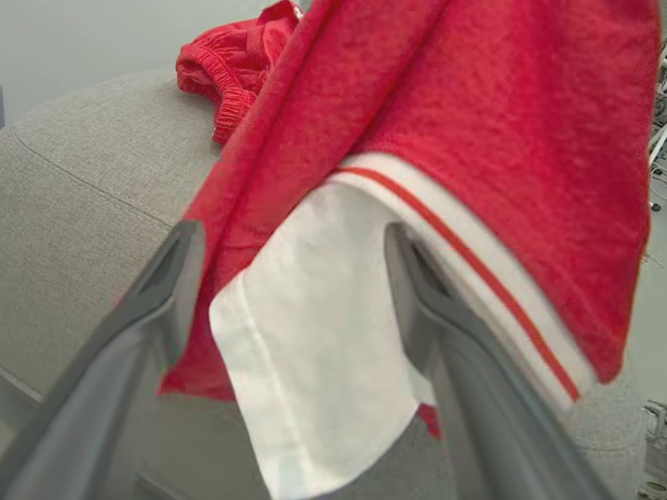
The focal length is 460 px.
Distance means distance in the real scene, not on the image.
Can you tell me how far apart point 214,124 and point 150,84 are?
109mm

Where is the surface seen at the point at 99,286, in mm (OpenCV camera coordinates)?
(-156, 25, 291)

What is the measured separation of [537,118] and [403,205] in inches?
1.93

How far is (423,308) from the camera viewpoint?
0.282 feet

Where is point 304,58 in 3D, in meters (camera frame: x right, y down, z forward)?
(-0.008, -0.056, 0.128)

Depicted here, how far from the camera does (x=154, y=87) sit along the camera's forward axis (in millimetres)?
389

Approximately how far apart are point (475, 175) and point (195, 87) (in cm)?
31.3

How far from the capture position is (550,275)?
0.433 ft

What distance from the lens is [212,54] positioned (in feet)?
1.151

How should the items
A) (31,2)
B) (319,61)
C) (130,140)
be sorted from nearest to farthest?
(319,61) < (130,140) < (31,2)

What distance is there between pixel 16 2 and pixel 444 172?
63.8cm

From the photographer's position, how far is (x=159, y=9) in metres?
0.745

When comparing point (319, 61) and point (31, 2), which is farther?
point (31, 2)

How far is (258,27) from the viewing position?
34.6 cm

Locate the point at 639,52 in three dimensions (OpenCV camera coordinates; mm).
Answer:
(83, -54, 126)

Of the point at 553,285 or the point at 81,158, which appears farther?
the point at 81,158

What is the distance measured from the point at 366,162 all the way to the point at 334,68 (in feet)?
0.095

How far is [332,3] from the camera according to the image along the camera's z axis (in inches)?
4.98

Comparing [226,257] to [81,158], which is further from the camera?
[81,158]

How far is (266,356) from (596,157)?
4.27 inches

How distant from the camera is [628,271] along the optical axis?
13.7 cm

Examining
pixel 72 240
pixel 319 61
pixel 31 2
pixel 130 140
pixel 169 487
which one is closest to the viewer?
pixel 319 61

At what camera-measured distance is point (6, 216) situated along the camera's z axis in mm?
301
